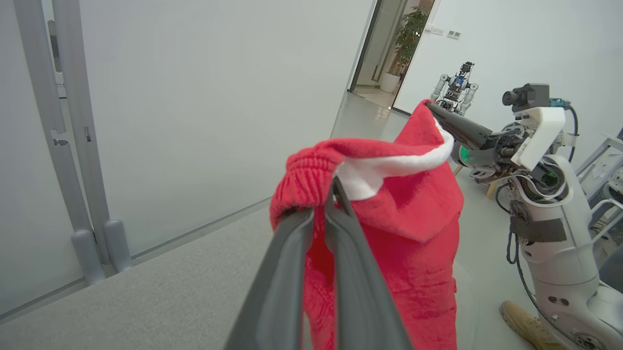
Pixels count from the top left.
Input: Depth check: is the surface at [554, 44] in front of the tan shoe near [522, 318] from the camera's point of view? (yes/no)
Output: No.
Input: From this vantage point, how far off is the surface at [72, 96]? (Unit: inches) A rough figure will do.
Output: 17 inches.
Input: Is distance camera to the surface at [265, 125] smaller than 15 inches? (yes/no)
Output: No.
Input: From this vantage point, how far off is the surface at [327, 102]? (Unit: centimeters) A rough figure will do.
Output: 110 centimeters.
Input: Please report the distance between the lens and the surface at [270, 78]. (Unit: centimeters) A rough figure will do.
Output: 79 centimeters.
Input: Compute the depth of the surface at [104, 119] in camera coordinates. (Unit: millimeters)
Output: 491 millimeters.
